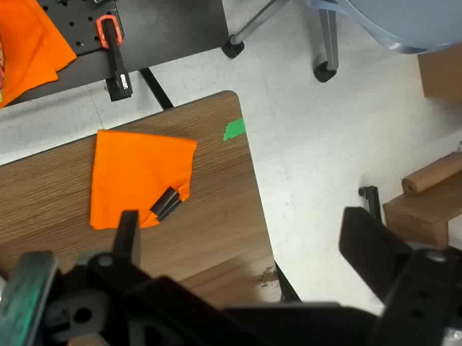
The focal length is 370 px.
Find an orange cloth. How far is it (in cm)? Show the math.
Pixel: (142, 161)
Opposite edges: (92, 178), (189, 188)
Span in pixels = √((189 - 92)² + (188 - 178)²) = 98 px
Physical span ≈ 15.4 cm
Depth = focal length × physical span / span in pixels = 370 × 15.4 / 98 = 58.1 cm
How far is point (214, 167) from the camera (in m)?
0.611
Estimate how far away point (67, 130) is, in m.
1.176
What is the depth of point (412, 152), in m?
1.608
